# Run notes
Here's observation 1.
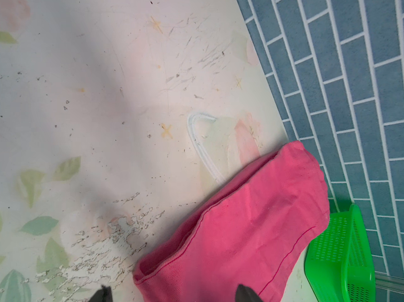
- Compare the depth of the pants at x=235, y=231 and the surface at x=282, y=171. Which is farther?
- the surface at x=282, y=171
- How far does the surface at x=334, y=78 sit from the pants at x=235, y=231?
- 38.8 cm
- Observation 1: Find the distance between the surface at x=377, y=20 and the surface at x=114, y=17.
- 45.1 cm
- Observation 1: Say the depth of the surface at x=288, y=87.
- 56.5 cm
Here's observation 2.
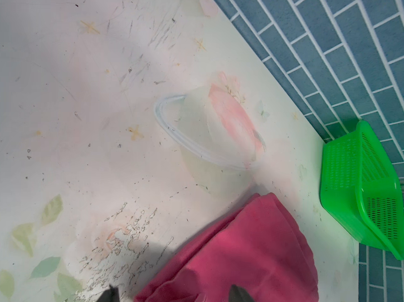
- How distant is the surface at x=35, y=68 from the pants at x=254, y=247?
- 39.3 cm
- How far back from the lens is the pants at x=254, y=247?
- 36.3 cm
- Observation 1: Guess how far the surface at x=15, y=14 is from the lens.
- 17.6 cm
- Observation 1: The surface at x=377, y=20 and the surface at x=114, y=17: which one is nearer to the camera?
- the surface at x=114, y=17
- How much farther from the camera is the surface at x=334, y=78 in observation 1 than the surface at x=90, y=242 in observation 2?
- 29.8 cm
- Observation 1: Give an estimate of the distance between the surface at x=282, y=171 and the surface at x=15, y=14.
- 48.1 cm
